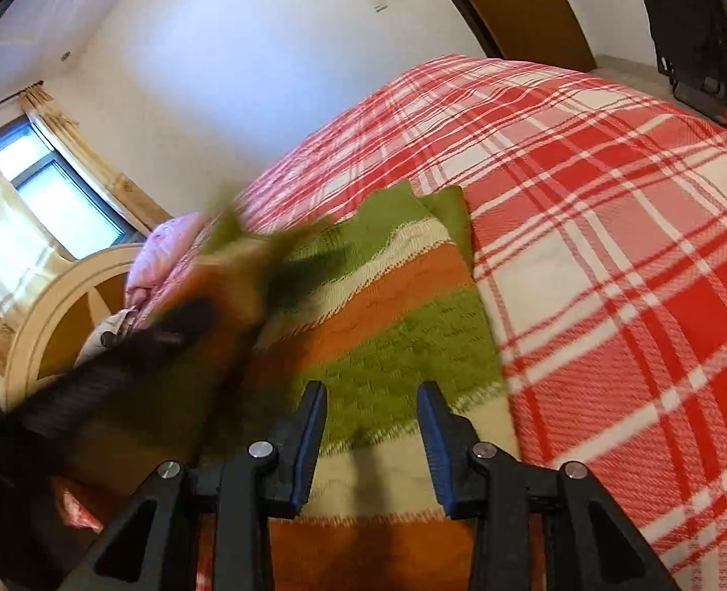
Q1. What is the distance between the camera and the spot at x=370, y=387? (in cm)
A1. 14.1 cm

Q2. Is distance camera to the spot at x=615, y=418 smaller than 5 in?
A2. Yes

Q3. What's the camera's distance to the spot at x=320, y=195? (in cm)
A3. 43.8 cm

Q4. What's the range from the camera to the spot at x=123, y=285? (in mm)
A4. 1409 mm

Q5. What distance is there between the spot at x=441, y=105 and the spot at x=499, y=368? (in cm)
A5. 44.2 cm

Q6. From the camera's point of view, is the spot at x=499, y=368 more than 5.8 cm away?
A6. Yes

